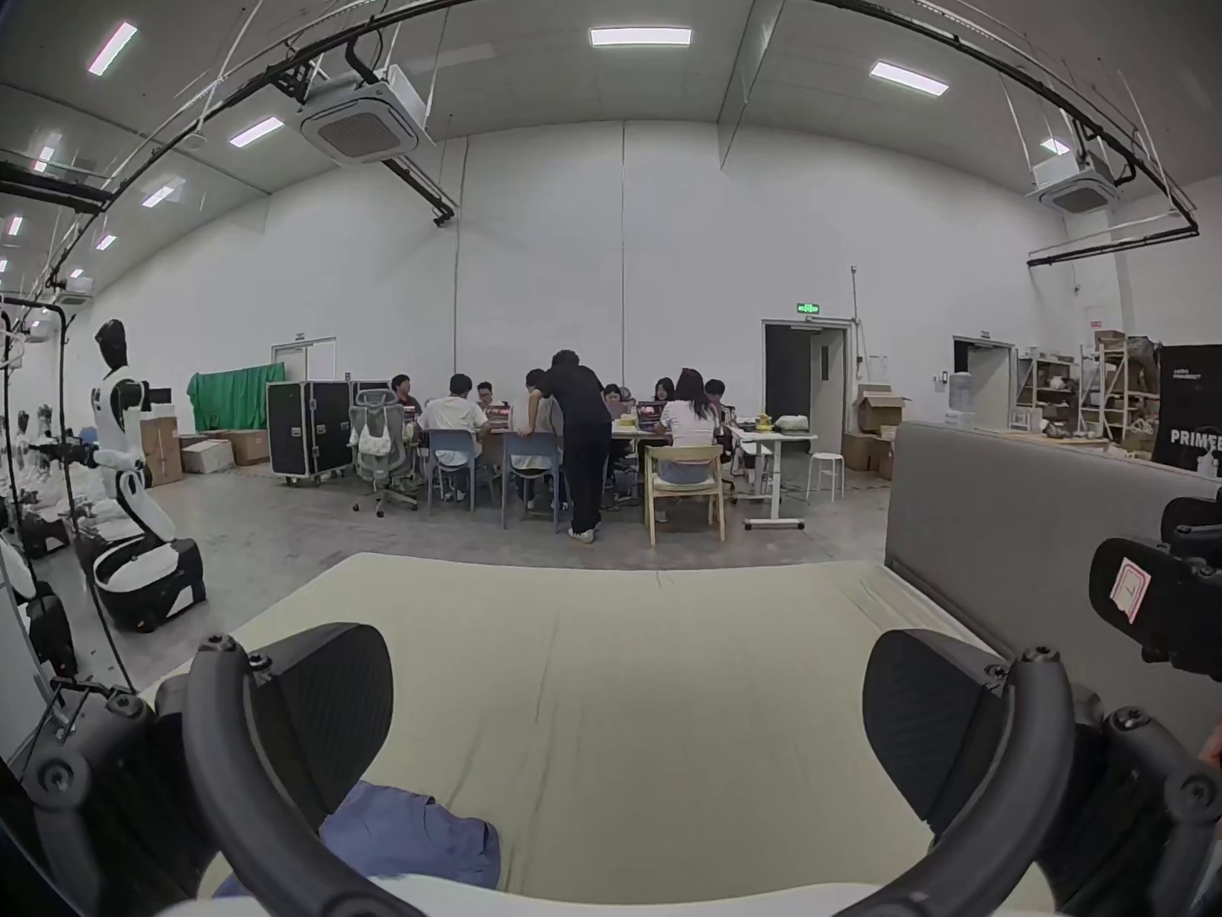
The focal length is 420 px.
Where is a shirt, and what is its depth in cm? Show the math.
Position in the image: (574, 387)
Endpoints: (555, 366), (598, 425)
Span in the image = √((598 - 555)² + (425 - 366)²) = 73 px
Physical span ≈ 54.3 cm
Depth = focal length · physical span / span in the image = 420 · 54.3 / 73 = 312.4 cm
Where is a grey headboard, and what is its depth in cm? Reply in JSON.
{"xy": [997, 527], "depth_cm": 76.3}
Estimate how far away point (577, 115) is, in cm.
545.8
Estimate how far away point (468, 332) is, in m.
5.947
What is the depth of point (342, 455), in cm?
475.1
